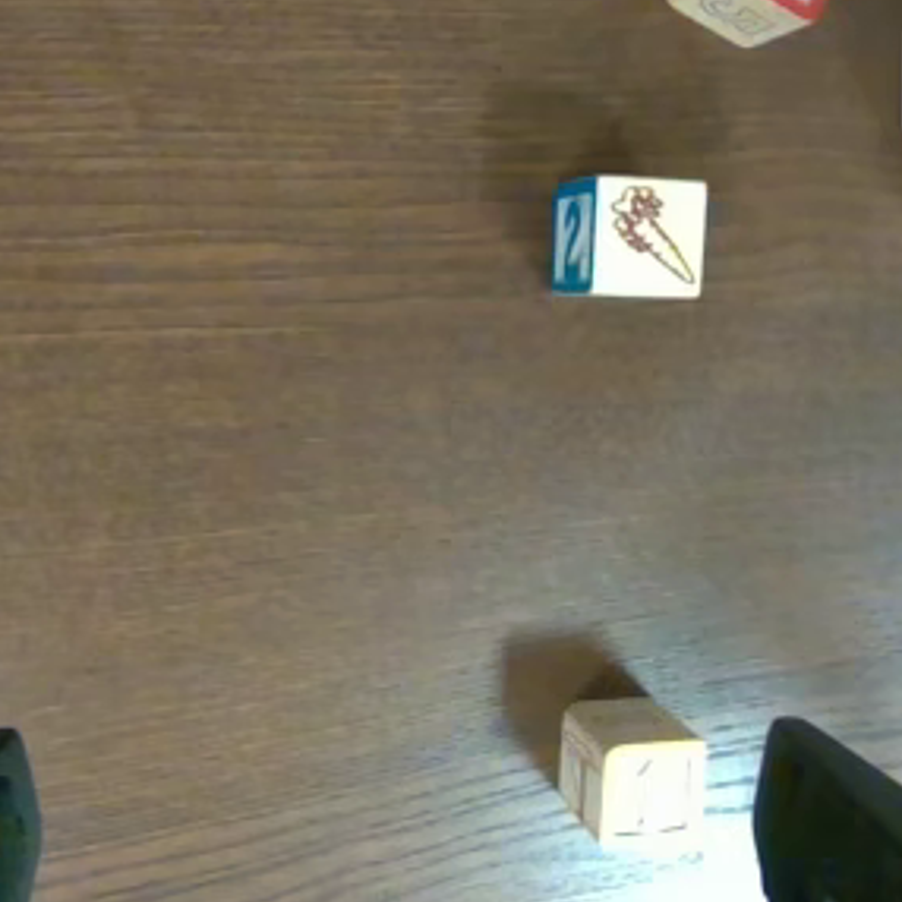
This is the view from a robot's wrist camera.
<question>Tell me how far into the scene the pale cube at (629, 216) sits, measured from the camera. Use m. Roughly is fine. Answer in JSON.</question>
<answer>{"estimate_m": 0.26}</answer>
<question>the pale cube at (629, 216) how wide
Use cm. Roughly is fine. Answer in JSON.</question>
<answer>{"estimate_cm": 4}</answer>
